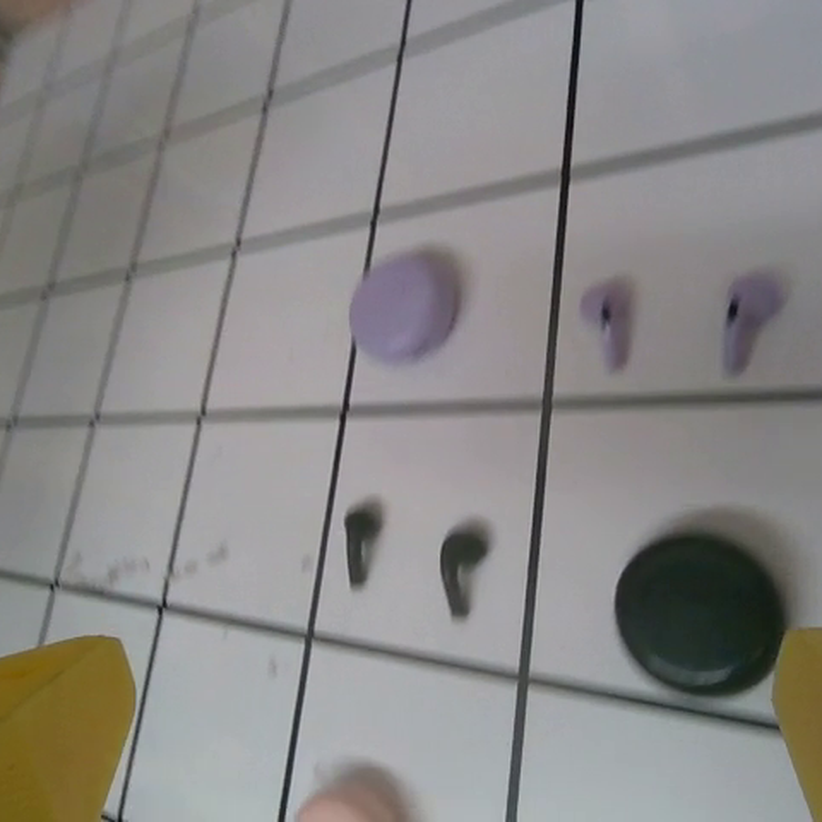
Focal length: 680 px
Question: In the displayed image, does the black case near (x=699, y=612) lie down or up relative to the lilac earbuds?
(A) down
(B) up
Answer: (A) down

Question: Is the lilac earbuds currently positioned left of the claw?
(A) No
(B) Yes
Answer: (A) No

Question: Quick question: if the gripper goes left, does it move away from the black case near (x=699, y=612)?
(A) No
(B) Yes
Answer: (B) Yes

Question: would the gripper's fingertips end up beyond the lilac earbuds after going 300 mm forward?
(A) No
(B) Yes
Answer: (B) Yes

